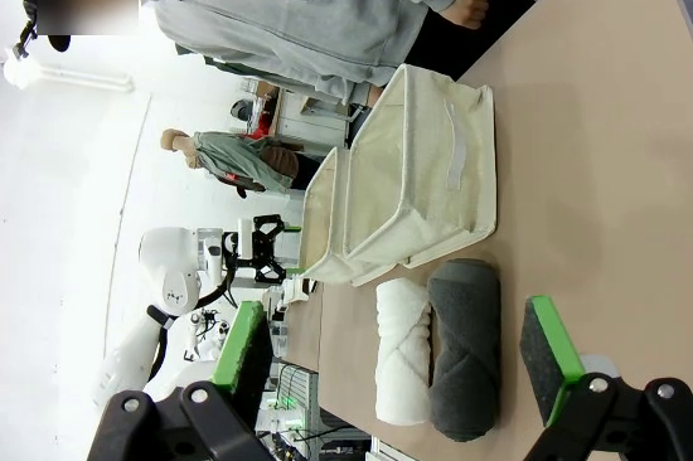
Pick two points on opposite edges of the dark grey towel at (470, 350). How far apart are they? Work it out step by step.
Actual size ≈ 6.7 cm
Edges: (441, 350), (499, 350)
Size in pixels = 499 - 441 = 58 px
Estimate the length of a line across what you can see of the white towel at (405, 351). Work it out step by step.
Actual size ≈ 7.3 cm
Edges: (380, 351), (430, 352)
Size in pixels = √((430 - 380)² + (352 - 351)²) = 50 px
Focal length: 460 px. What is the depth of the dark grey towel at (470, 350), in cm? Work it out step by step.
Depth = focal length · actual size / size in pixels = 460 · 6.7 / 58 = 53.1 cm
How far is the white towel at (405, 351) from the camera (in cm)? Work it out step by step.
Depth = focal length · actual size / size in pixels = 460 · 7.3 / 50 = 67.2 cm
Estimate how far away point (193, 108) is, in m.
6.119
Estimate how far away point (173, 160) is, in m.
5.632
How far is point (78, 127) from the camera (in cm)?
502.2
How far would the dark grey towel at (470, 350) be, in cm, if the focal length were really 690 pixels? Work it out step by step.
Depth = focal length · actual size / size in pixels = 690 · 6.7 / 58 = 79.7 cm
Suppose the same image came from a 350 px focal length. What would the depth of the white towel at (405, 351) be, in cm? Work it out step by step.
Depth = focal length · actual size / size in pixels = 350 · 7.3 / 50 = 51.1 cm
